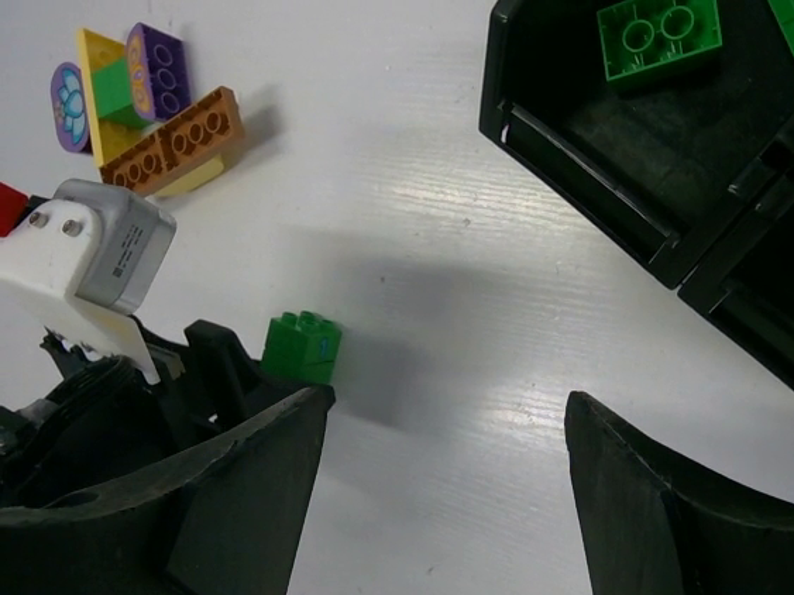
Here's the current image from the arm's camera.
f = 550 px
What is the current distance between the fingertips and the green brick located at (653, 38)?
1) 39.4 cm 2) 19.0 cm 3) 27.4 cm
2) 19.0 cm
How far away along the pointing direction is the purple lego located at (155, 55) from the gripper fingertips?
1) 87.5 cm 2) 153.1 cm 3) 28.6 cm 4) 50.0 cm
3) 28.6 cm
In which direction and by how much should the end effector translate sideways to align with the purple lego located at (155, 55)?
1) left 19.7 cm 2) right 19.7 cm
1) left 19.7 cm
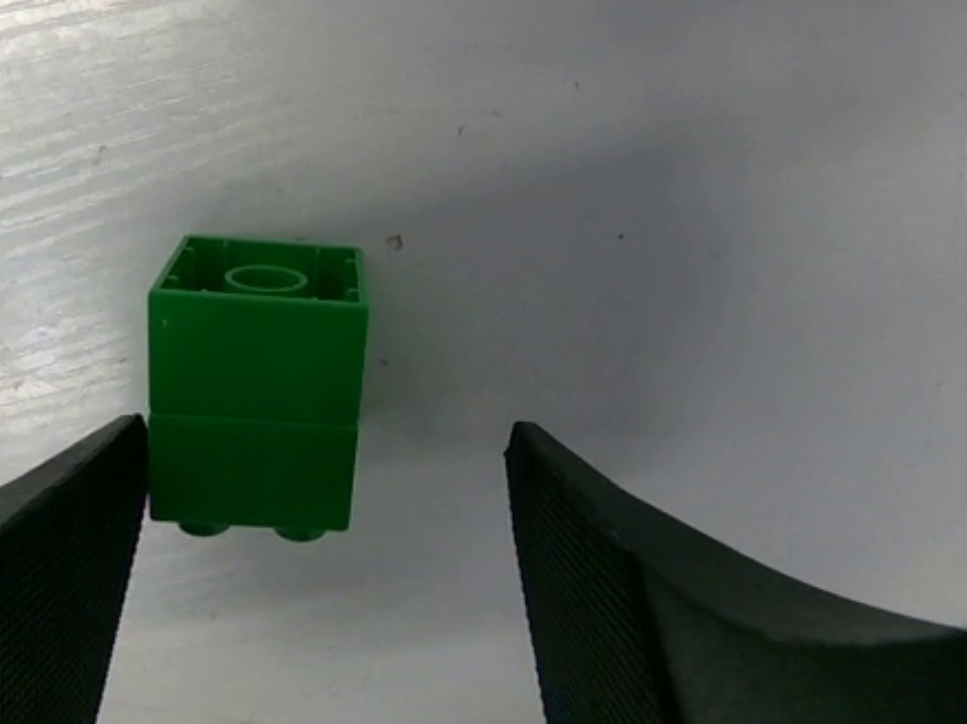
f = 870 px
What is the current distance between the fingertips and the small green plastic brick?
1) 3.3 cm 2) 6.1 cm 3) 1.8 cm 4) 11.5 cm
1) 3.3 cm
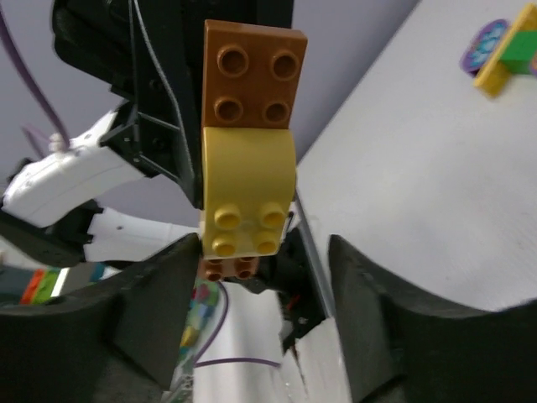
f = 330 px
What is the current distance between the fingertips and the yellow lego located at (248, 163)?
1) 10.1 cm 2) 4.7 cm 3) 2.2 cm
2) 4.7 cm
